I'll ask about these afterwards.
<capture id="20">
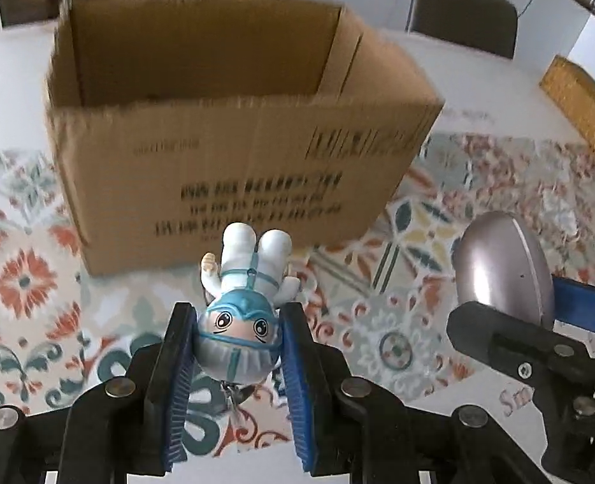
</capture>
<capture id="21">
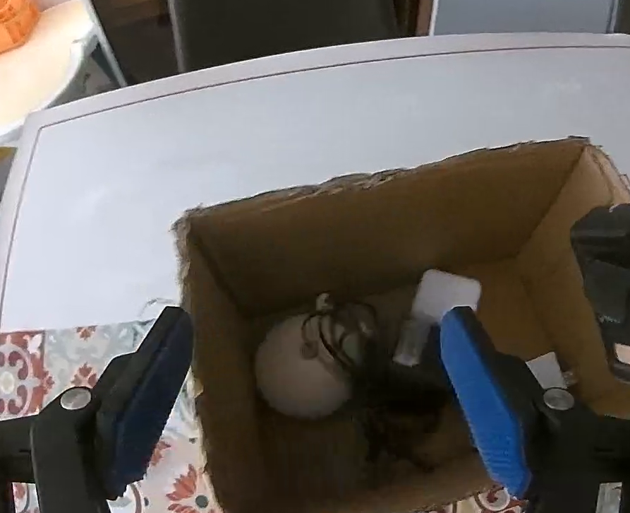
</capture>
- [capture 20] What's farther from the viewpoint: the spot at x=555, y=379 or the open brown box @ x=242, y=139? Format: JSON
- {"result": "open brown box @ x=242, y=139"}
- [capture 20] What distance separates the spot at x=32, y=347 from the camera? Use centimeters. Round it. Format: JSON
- {"result_cm": 22}
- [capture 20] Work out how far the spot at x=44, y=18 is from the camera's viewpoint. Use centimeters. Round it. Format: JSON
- {"result_cm": 88}
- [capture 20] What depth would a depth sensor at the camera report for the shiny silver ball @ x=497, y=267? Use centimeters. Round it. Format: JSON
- {"result_cm": 13}
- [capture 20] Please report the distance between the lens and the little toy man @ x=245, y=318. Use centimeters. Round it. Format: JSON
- {"result_cm": 11}
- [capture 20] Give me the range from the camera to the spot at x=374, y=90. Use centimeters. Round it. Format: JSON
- {"result_cm": 29}
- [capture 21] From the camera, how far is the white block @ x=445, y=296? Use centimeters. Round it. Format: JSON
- {"result_cm": 29}
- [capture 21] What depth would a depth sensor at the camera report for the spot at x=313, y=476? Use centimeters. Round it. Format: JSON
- {"result_cm": 27}
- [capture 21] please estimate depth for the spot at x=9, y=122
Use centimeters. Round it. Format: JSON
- {"result_cm": 81}
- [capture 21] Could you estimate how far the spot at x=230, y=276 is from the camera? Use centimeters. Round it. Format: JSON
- {"result_cm": 25}
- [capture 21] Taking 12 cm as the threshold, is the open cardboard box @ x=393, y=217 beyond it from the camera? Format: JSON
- {"result": true}
